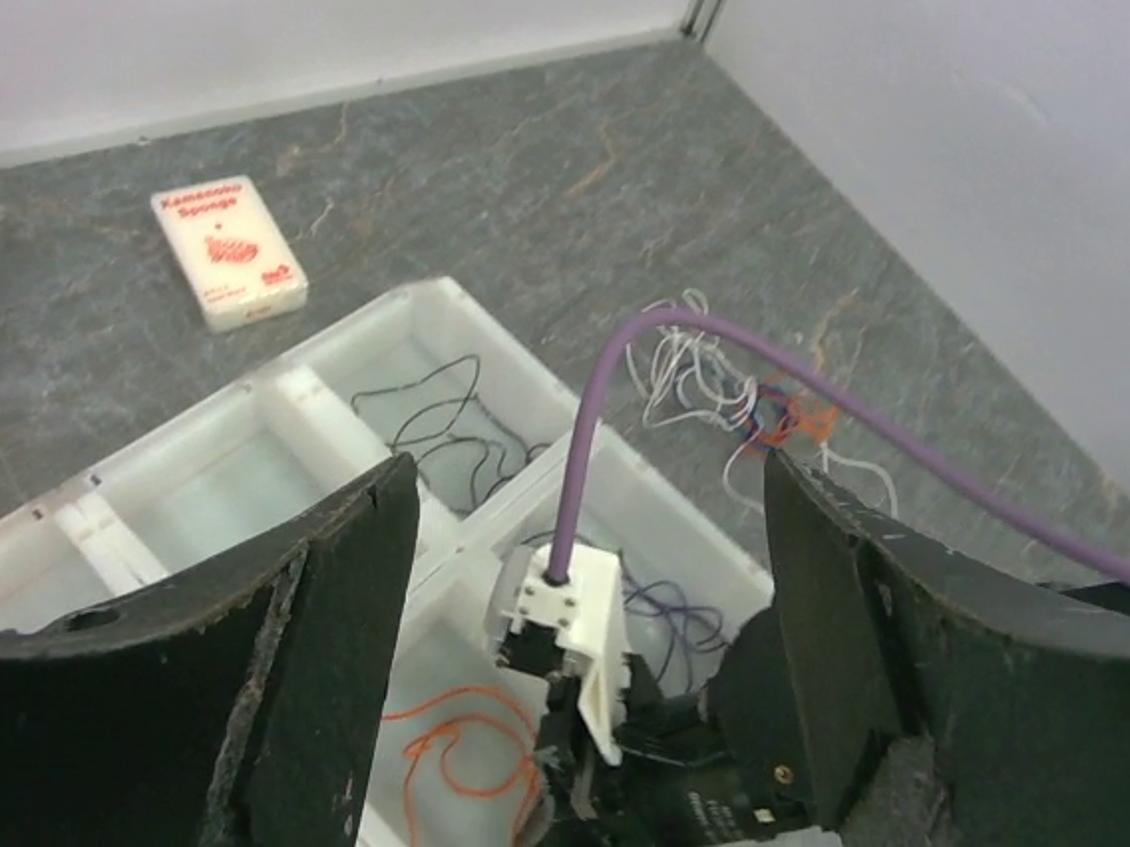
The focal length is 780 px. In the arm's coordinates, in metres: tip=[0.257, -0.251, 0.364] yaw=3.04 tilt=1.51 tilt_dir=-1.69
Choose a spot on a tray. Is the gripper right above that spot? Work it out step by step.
Tray: at (191, 462)
Where the gripper would land: (426, 778)
Error right in the image ≈ -0.157 m
Error up in the image ≈ 0.157 m
Image right, in the arm's axes = (cos(yaw), sin(yaw)) = (cos(3.04), sin(3.04)) = (-0.995, 0.101)
Image up, in the arm's axes = (-sin(yaw), cos(yaw)) = (-0.101, -0.995)
Move = error right * image right + error up * image up = -0.157 * (-0.995, 0.101) + 0.157 * (-0.101, -0.995) = (0.140, -0.172) m
Goal = tip + move = (0.257, -0.251) + (0.140, -0.172) = (0.397, -0.423) m
Distance to move = sqrt(0.140^2 + (-0.172)^2) = 0.222 m
Lined up (within 0.02 m)? 0.222 >= 0.02, so no
